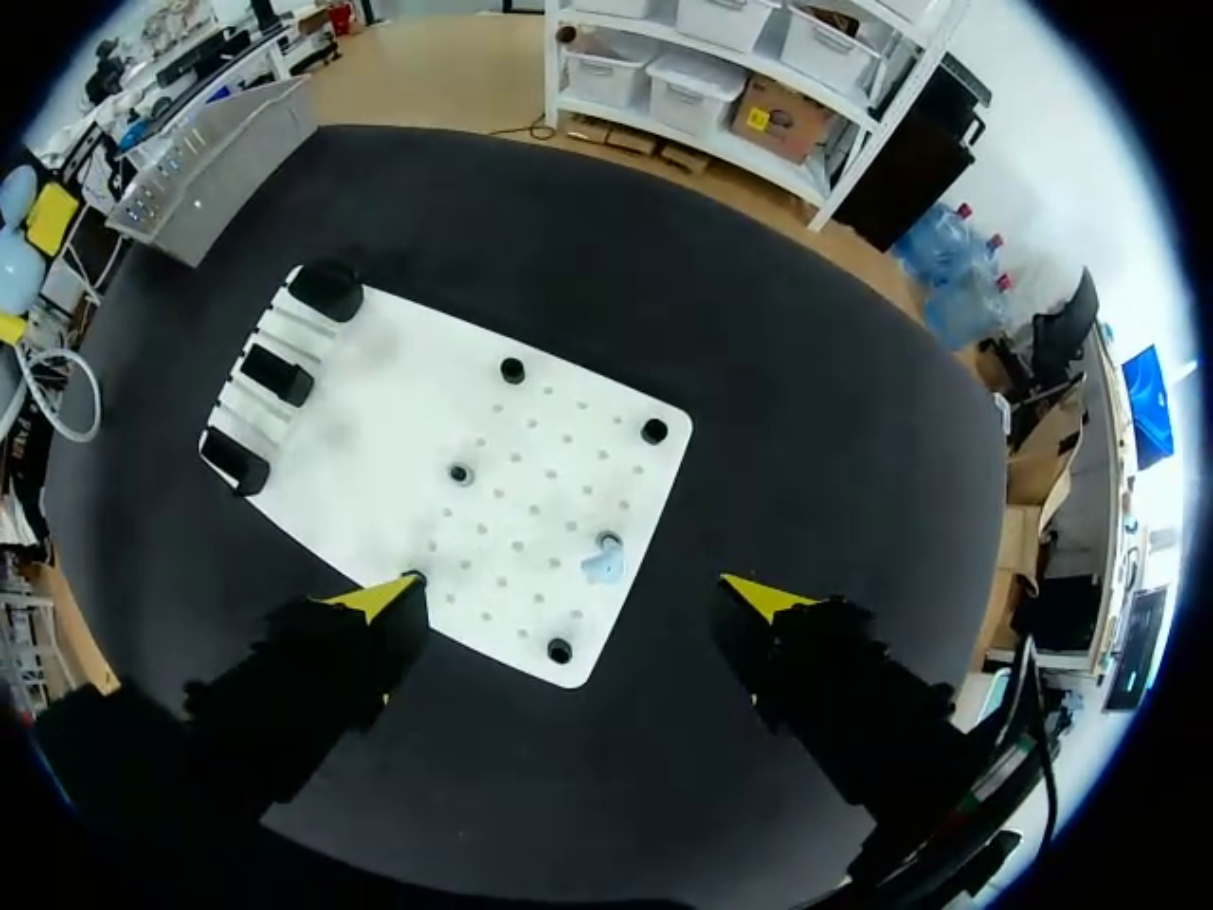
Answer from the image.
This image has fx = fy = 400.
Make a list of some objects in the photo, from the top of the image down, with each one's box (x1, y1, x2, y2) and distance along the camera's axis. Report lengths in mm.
- white shelf: [557, 91, 828, 207]; 1102 mm
- cardboard box: [660, 142, 711, 174]; 1210 mm
- white pegboard: [208, 271, 692, 688]; 199 mm
- light blue plastic part: [582, 535, 625, 584]; 165 mm

